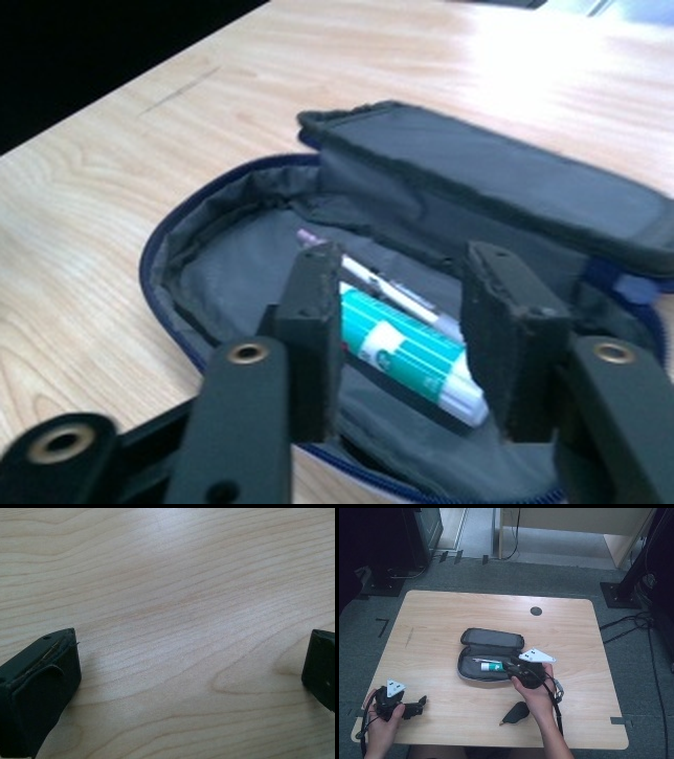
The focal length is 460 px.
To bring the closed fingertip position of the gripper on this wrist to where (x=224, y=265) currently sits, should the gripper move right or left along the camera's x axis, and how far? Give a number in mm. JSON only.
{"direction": "left", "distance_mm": 75}

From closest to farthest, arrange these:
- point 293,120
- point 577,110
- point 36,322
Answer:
1. point 36,322
2. point 577,110
3. point 293,120

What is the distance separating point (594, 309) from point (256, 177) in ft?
0.60

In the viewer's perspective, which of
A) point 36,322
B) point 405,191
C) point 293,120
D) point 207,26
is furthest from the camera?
point 207,26

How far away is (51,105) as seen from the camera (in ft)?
2.15

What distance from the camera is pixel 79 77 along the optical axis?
2.200ft

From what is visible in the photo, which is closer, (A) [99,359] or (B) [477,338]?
(B) [477,338]

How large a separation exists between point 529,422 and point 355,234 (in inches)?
7.03

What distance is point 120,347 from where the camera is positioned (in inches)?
9.54

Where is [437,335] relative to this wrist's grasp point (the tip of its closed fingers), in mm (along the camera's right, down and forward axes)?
(23, 24, 64)

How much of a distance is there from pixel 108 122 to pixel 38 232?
0.438 feet

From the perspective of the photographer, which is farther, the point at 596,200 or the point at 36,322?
the point at 36,322

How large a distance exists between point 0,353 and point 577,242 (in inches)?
11.59

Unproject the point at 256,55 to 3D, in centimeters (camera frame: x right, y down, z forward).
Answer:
(-7.8, -19.2, 45.0)

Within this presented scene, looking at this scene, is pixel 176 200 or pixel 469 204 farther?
pixel 176 200

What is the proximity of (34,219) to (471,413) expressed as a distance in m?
0.33

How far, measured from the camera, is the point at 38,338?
0.850 feet

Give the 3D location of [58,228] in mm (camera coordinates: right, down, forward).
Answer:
(-191, -17, 325)

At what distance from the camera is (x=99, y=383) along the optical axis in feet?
0.76

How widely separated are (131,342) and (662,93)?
14.32 inches

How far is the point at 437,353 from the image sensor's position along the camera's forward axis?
168mm

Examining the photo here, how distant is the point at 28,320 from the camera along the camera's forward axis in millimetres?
271

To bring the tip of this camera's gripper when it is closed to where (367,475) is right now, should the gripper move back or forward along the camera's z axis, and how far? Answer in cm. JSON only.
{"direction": "forward", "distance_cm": 3.0}

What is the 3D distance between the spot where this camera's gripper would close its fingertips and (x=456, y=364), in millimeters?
67

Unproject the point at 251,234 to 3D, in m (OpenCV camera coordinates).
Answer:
(-0.047, -0.010, 0.261)

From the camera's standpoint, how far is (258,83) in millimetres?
411

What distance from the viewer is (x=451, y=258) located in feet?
0.71
